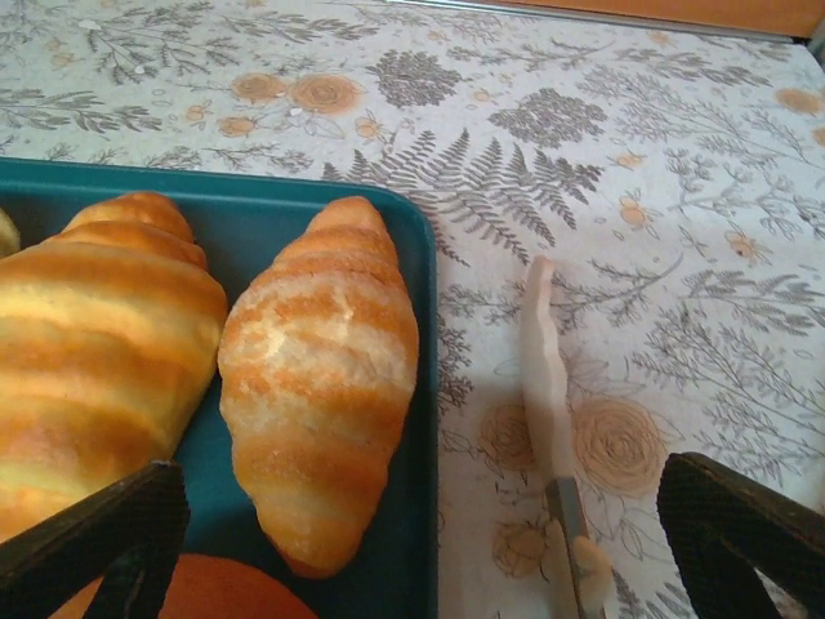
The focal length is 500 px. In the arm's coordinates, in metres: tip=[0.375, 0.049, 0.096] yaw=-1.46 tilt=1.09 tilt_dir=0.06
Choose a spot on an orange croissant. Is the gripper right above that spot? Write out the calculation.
Orange croissant: pixel (319, 342)
Going straight down, the gripper lands at: (401, 559)
Error right in the image ≈ -0.028 m
Error up in the image ≈ 0.053 m
Image right, in the arm's axes = (cos(yaw), sin(yaw)) = (cos(-1.46), sin(-1.46)) = (0.111, -0.994)
Image up, in the arm's axes = (-sin(yaw), cos(yaw)) = (0.994, 0.111)
Move = error right * image right + error up * image up = -0.028 * (0.111, -0.994) + 0.053 * (0.994, 0.111) = (0.050, 0.034) m
New position = tip + move = (0.375, 0.049) + (0.050, 0.034) = (0.425, 0.083) m
Distance to move = sqrt(0.050^2 + 0.034^2) = 0.060 m
Lined up (within 0.02 m)? 0.060 >= 0.02, so no
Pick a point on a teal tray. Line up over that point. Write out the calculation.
Teal tray: pixel (245, 218)
Going straight down, the gripper lands at: (401, 559)
Error right in the image ≈ -0.075 m
Error up in the image ≈ 0.146 m
Image right, in the arm's axes = (cos(yaw), sin(yaw)) = (cos(-1.46), sin(-1.46)) = (0.111, -0.994)
Image up, in the arm's axes = (-sin(yaw), cos(yaw)) = (0.994, 0.111)
Move = error right * image right + error up * image up = -0.075 * (0.111, -0.994) + 0.146 * (0.994, 0.111) = (0.137, 0.091) m
New position = tip + move = (0.375, 0.049) + (0.137, 0.091) = (0.512, 0.140) m
Distance to move = sqrt(0.137^2 + 0.091^2) = 0.164 m
Lined up already (within 0.02 m)? 0.164 >= 0.02, so no
